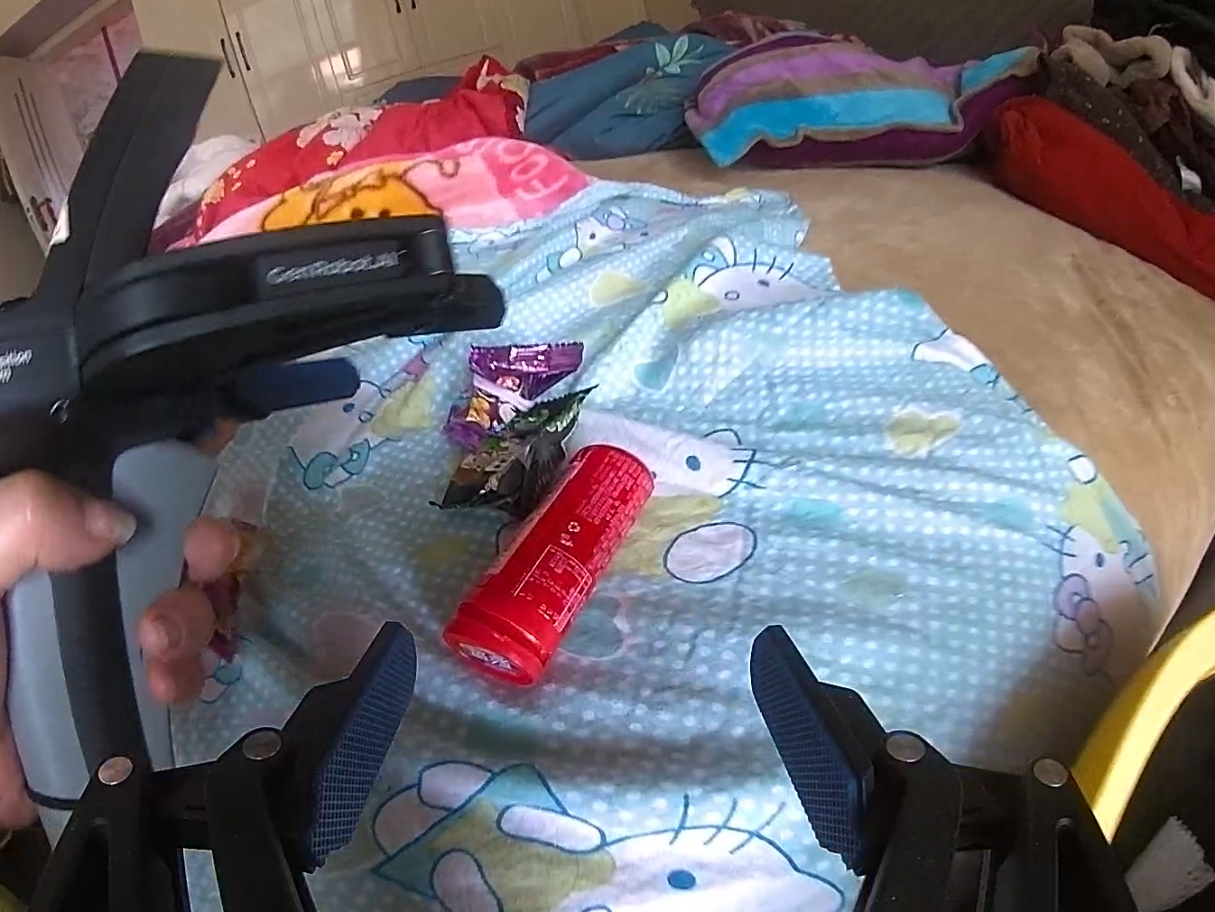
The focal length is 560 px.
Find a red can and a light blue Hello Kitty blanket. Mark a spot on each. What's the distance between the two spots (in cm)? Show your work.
Red can: pixel (520, 610), depth: about 16.3 cm
Light blue Hello Kitty blanket: pixel (585, 868), depth: about 12.5 cm
Difference in the image plane: about 6.9 cm
Depth difference = 16.3 - 12.5 = 3.8 cm
Distance = sqrt(difference in the image plane^2 + depth difference^2) = sqrt(6.9^2 + 3.8^2) = 7.9 cm
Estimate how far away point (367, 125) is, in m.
0.66
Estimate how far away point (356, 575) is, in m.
0.21
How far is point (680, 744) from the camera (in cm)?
14.5
